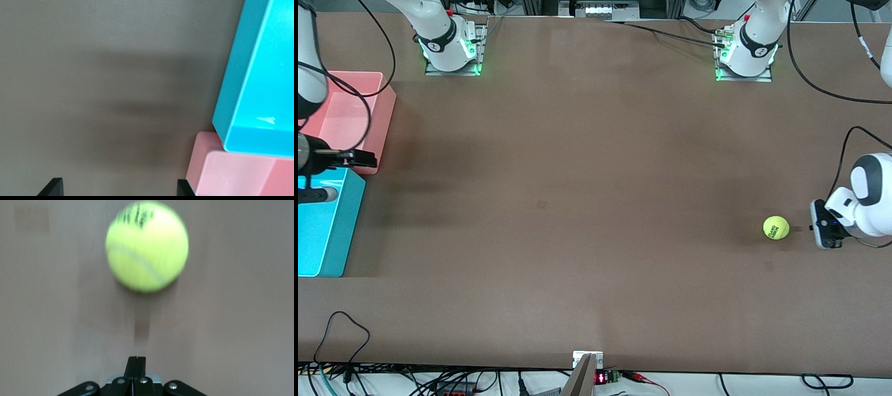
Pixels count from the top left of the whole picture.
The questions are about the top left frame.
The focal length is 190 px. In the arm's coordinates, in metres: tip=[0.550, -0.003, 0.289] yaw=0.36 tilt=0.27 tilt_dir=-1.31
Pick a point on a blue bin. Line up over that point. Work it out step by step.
Blue bin: pixel (259, 92)
Going straight down, the gripper lands at: (132, 91)
Error right in the image ≈ 0.281 m
Error up in the image ≈ -0.001 m
Image right, in the arm's axes = (cos(yaw), sin(yaw)) = (cos(0.36), sin(0.36)) = (0.936, 0.352)
Image up, in the arm's axes = (-sin(yaw), cos(yaw)) = (-0.352, 0.936)
Move = error right * image right + error up * image up = 0.281 * (0.936, 0.352) + (-0.001) * (-0.352, 0.936) = (0.263, 0.098) m
New position = tip + move = (0.550, -0.003) + (0.263, 0.098) = (0.813, 0.095) m
Distance to move = sqrt(0.263^2 + 0.098^2) = 0.281 m
Lined up already (within 0.02 m)? 0.281 >= 0.02, so no
